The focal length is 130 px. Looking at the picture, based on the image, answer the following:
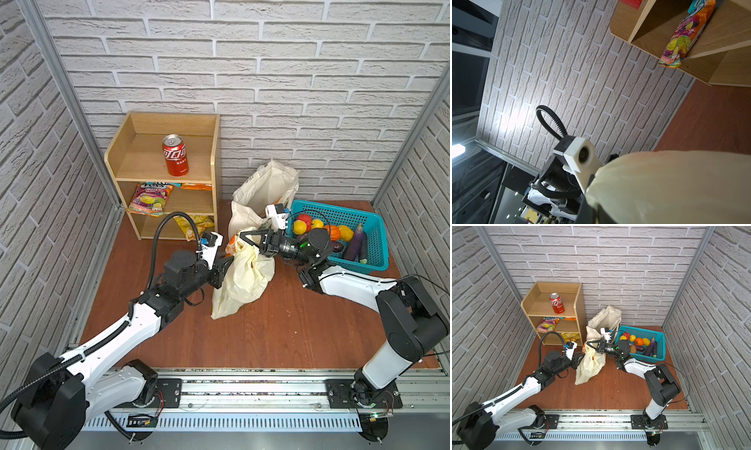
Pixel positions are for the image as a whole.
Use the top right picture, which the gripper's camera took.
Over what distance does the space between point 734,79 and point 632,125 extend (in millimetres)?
407

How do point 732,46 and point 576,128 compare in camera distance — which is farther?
point 576,128

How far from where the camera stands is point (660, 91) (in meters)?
0.637

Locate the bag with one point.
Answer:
(686, 184)

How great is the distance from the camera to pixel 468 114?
6.271 ft

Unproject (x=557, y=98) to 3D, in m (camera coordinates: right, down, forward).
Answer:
(-0.237, -0.065, 0.662)

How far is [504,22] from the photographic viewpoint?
591 mm

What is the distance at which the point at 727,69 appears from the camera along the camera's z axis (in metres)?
0.394

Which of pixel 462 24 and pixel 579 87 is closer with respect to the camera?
pixel 579 87

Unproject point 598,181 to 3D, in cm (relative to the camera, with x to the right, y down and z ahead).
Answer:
(-0.2, 4.2, 8.3)

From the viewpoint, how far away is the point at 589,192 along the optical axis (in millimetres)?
74

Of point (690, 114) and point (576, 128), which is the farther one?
point (576, 128)

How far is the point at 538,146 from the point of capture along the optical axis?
73.5 centimetres

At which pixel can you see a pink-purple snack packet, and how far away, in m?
(679, 38), 0.320 m

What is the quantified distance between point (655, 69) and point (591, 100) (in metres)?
0.346

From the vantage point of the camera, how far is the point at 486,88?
0.671 metres

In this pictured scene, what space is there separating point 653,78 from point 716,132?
338 mm

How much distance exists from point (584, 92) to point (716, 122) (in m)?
0.514

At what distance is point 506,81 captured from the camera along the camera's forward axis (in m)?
0.655
